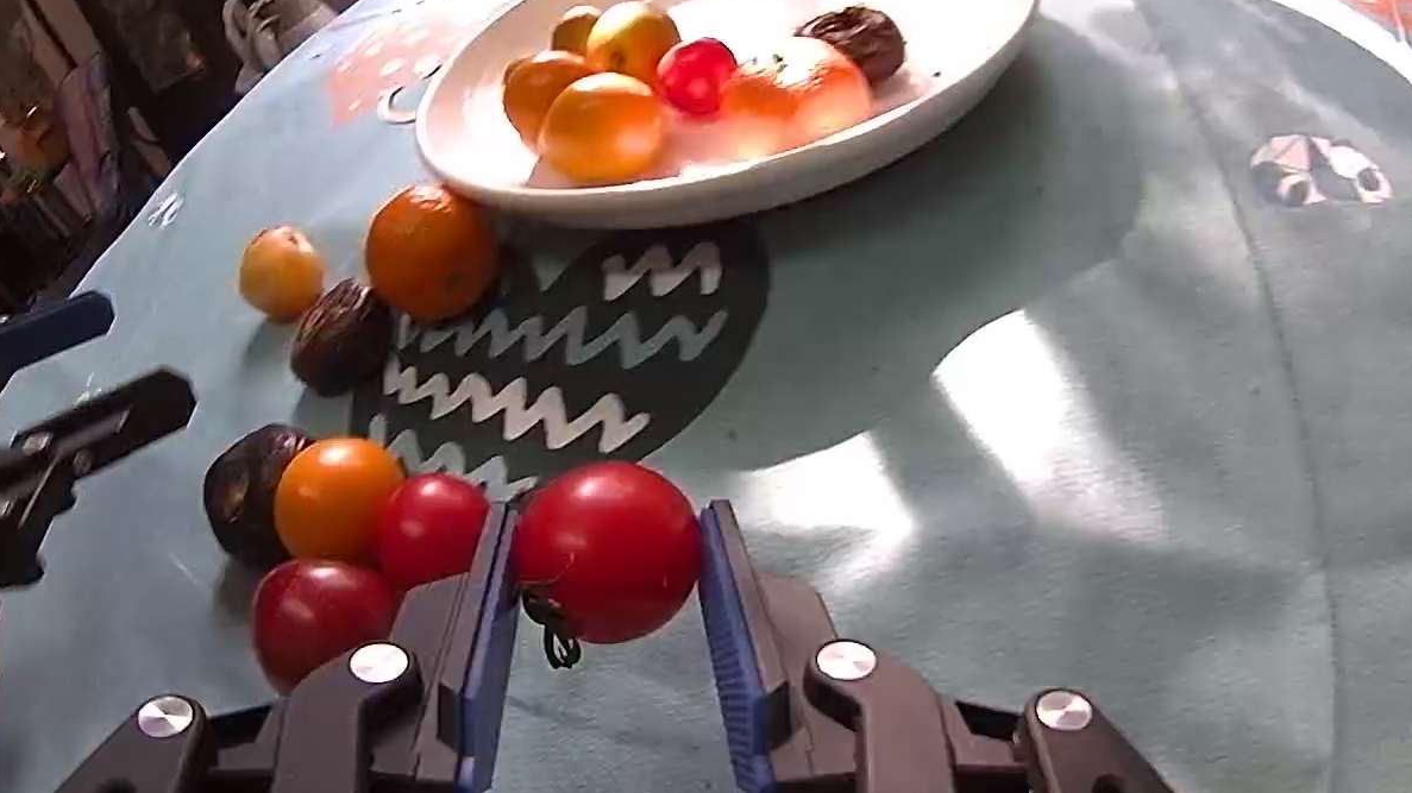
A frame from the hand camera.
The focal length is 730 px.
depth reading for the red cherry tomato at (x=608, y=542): 109mm
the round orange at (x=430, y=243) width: 45mm
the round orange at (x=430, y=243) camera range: 228mm
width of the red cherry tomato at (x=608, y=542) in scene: 30mm
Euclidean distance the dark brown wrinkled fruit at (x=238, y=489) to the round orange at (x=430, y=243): 99mm
